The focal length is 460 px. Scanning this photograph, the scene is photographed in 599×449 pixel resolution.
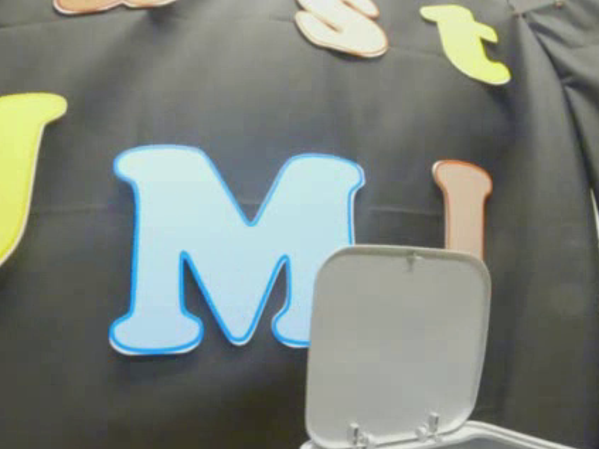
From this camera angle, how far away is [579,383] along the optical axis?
30.57 inches

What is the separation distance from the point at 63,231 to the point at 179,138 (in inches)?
8.72

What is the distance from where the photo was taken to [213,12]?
28.28 inches

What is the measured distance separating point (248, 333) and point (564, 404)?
0.683 metres

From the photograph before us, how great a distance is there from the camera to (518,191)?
835 millimetres

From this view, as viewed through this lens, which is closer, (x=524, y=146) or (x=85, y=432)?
(x=85, y=432)

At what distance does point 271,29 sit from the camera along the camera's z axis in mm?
749

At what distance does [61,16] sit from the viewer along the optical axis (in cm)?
61.9

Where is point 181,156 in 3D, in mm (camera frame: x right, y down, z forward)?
(-159, -111, 608)

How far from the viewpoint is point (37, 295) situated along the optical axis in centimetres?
48.7

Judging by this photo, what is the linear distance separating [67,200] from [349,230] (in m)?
0.399

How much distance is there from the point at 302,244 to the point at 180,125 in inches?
10.44

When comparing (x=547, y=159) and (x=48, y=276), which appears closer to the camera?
(x=48, y=276)

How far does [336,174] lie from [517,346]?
0.470 metres

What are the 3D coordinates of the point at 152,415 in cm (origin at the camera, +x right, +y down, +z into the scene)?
(-18.5, 26.6, 49.6)

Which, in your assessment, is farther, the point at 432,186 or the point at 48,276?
the point at 432,186

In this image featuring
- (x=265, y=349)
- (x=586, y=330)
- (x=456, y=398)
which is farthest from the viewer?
(x=586, y=330)

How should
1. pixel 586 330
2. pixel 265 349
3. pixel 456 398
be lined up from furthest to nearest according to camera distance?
pixel 586 330, pixel 265 349, pixel 456 398

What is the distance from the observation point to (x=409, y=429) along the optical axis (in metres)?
0.382

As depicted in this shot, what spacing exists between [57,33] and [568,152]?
108.5 cm

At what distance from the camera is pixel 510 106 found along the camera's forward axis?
2.991 feet

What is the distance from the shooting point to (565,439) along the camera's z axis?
72.7cm

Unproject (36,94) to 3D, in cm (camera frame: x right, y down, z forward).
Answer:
(-36.9, -23.8, 55.9)
